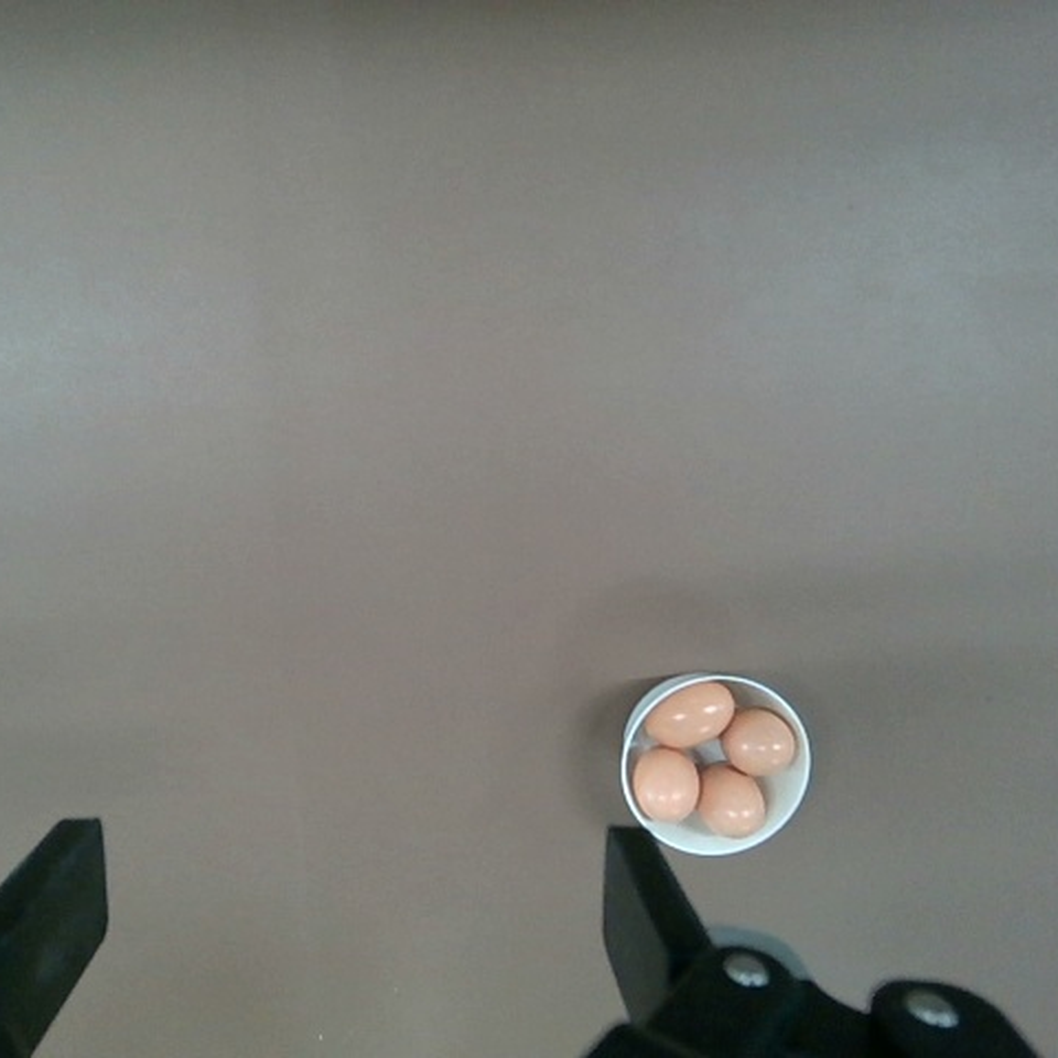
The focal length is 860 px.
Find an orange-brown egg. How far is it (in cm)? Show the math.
Location: (732, 799)
Endpoints: (731, 768), (731, 836)
Apparent span = 836 - 768 = 68 px
True span ≈ 4.2 cm
Distance = focal length * true span / apparent span = 860 * 4.2 / 68 = 53.1 cm
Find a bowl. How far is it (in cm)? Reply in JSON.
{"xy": [688, 836], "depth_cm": 54.7}
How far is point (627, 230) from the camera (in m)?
0.54
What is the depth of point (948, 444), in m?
0.55
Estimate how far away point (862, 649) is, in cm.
57.2
